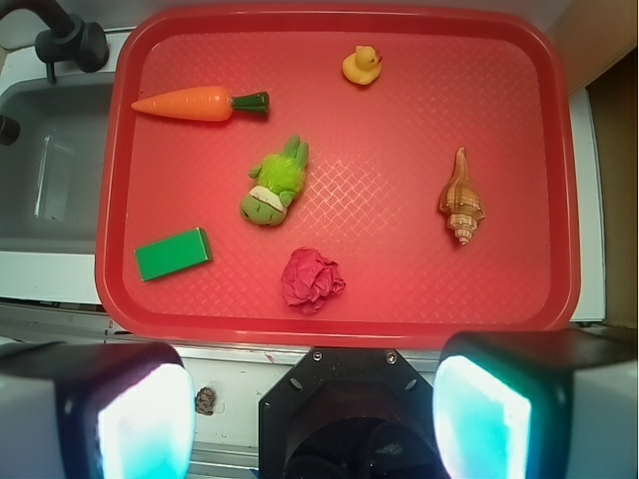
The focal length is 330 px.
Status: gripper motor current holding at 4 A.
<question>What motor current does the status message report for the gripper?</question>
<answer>The status message reports a gripper motor current of 4 A.</answer>
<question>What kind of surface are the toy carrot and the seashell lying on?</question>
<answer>A red plastic tray</answer>
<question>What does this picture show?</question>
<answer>Seen from above, a red tray beside a grey sink holds a toy carrot, a small yellow duck, a green plush toy, a seashell, a green block and a crumpled piece of reddish-pink paper, with parts of a gripper at the bottom edge.</answer>
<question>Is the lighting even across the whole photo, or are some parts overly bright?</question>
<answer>Most of the photo is evenly lit, but there are overly bright cyan-white glows at the two lower corners.</answer>
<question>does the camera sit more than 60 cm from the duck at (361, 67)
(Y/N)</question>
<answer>N</answer>
